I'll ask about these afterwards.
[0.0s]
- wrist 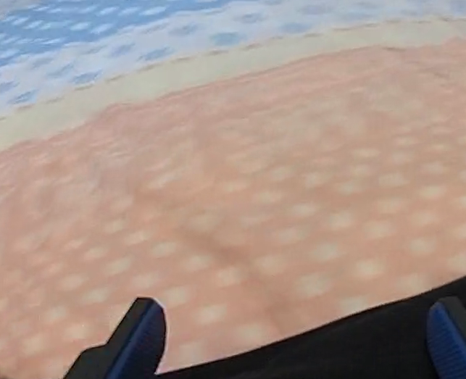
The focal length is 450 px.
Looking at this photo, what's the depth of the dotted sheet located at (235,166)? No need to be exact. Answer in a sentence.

In this image, the depth of the dotted sheet located at (235,166) is roughly 245 mm.

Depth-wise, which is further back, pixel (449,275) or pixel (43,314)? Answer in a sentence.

Of pixel (449,275) and pixel (43,314), the more remote from the camera is pixel (43,314).

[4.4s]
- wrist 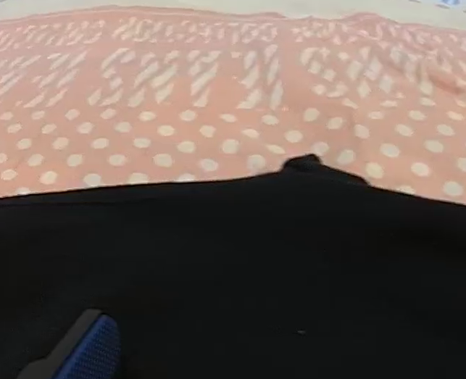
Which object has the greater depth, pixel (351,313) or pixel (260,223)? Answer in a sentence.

Between pixel (351,313) and pixel (260,223), the one lying at greater depth is pixel (260,223).

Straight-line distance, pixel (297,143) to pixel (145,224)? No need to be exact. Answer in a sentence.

Measured point to point, pixel (297,143) and pixel (145,224) are 100 mm apart.

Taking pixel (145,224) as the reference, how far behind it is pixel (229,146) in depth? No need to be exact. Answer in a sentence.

The camera's distance to pixel (229,146) is greater than its distance to pixel (145,224) by 60 mm.

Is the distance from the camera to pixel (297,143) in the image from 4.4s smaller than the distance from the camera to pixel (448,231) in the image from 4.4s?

no

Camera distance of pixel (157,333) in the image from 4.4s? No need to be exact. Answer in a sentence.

The distance from the camera to pixel (157,333) in the image from 4.4s is 139 mm.

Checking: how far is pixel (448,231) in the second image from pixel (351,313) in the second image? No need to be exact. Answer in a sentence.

The straight-line distance between pixel (448,231) in the second image and pixel (351,313) in the second image is 54 mm.

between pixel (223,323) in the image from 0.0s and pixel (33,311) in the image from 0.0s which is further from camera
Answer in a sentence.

Measured from the camera, the farther of pixel (223,323) in the image from 0.0s and pixel (33,311) in the image from 0.0s is pixel (33,311) in the image from 0.0s.

